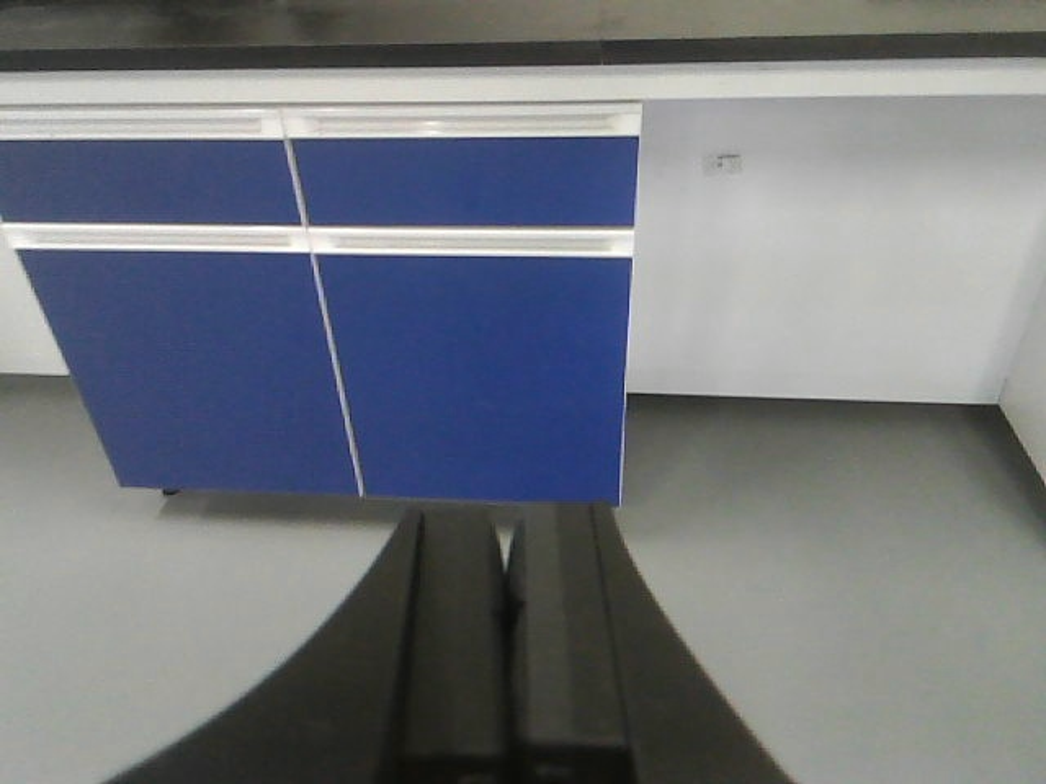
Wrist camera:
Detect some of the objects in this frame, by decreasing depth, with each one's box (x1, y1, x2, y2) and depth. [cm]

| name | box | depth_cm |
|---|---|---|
| white wall outlet | [703, 154, 744, 176] | 121.9 |
| blue cabinet | [21, 250, 356, 493] | 110.7 |
| blue cabinet | [320, 256, 631, 503] | 106.2 |
| blue cabinet | [0, 140, 299, 224] | 94.8 |
| blue cabinet | [294, 136, 637, 227] | 89.3 |

